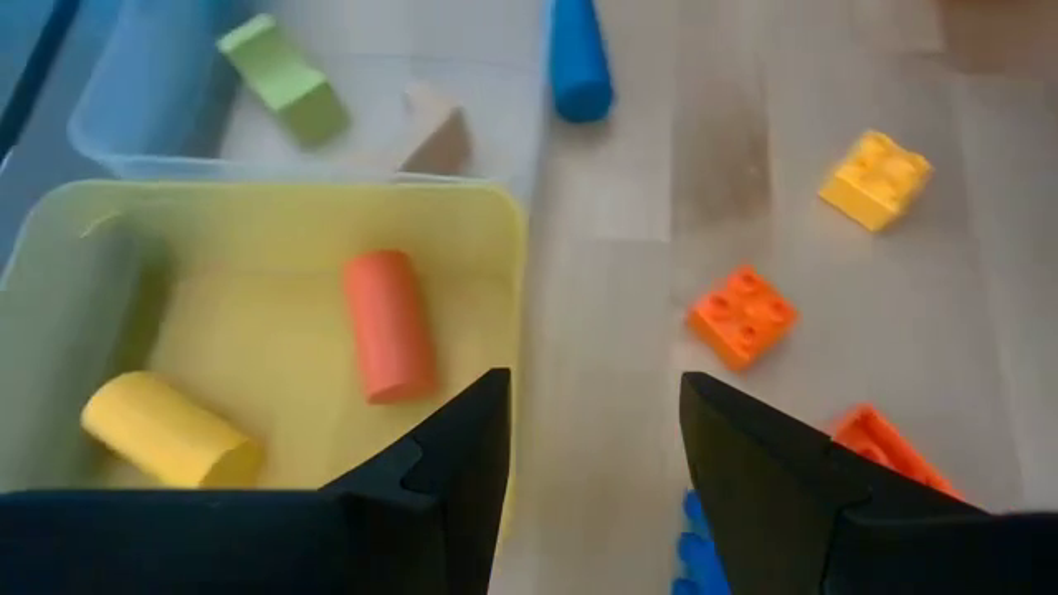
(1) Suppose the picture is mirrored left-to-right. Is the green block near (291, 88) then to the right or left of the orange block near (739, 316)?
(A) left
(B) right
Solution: B
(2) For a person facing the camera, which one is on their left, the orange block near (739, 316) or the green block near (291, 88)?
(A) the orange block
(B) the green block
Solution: A
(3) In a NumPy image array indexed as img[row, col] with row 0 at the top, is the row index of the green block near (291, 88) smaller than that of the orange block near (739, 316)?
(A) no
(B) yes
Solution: B
